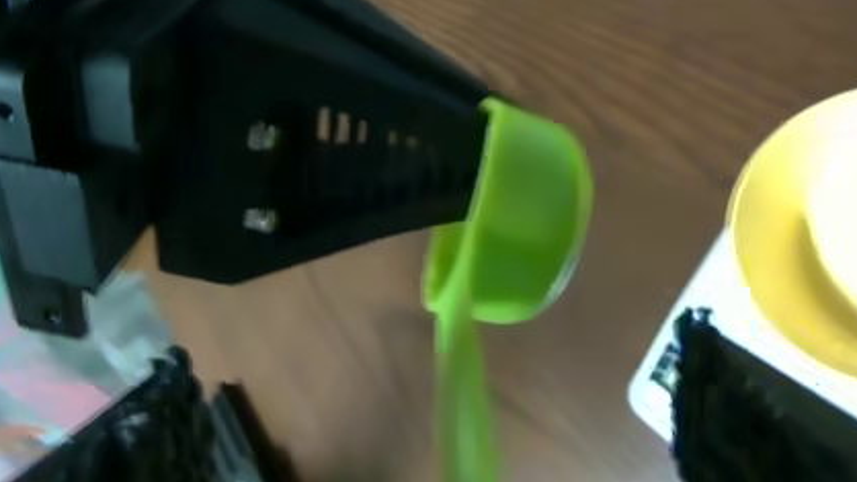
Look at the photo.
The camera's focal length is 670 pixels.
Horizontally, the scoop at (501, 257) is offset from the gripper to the right.
